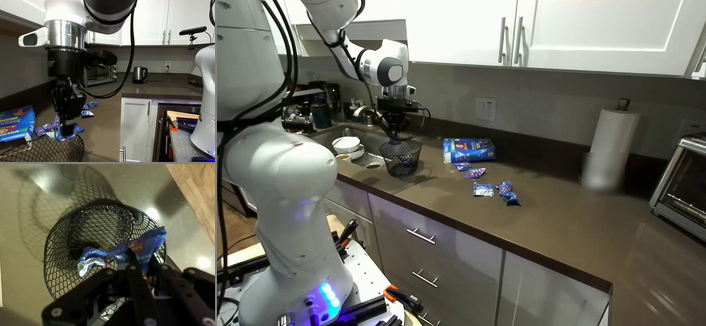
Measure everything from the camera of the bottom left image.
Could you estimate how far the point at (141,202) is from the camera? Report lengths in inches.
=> roughly 11.9 in
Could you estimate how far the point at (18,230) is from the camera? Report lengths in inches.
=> roughly 11.9 in
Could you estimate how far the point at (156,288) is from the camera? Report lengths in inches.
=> roughly 5.1 in
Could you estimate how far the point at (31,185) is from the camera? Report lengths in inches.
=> roughly 10.6 in
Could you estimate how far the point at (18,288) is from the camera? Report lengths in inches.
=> roughly 14.3 in
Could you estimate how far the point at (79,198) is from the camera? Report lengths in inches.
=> roughly 11.3 in
